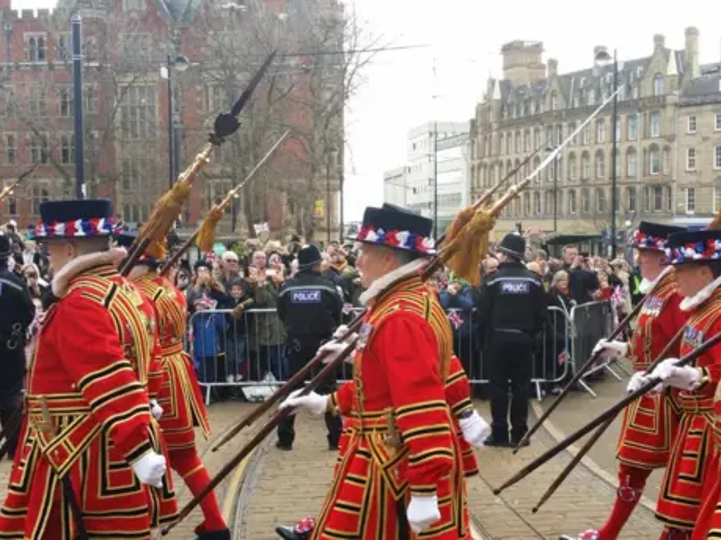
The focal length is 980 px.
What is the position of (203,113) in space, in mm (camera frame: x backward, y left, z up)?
(-44832, 7147, 7121)

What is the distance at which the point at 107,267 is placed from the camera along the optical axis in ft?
16.7

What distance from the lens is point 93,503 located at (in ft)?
15.8

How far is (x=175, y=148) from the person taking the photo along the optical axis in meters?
28.2

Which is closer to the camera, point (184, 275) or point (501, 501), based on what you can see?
point (501, 501)

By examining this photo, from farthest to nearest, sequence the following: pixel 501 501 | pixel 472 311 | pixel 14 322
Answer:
pixel 472 311 > pixel 14 322 > pixel 501 501

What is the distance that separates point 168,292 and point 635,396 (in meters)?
3.93

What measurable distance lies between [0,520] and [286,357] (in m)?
6.91

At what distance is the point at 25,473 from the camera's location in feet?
16.1

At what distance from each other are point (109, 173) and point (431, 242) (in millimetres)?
49484

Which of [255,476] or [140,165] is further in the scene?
[140,165]

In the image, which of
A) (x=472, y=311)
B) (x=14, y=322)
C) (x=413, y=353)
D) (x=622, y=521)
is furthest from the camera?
(x=472, y=311)

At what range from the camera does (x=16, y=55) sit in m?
61.3

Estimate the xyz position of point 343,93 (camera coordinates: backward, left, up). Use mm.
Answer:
(-38154, 670, 6893)

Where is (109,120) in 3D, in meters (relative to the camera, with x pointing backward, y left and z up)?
(-46.49, 11.82, 7.06)

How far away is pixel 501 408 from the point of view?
10.3m

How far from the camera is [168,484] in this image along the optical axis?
5.86 m

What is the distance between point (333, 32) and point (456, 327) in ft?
91.8

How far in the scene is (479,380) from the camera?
13.0 m

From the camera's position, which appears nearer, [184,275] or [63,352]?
[63,352]

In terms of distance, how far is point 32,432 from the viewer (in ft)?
16.3

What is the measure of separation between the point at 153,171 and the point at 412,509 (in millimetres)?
46774

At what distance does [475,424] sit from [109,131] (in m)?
44.6
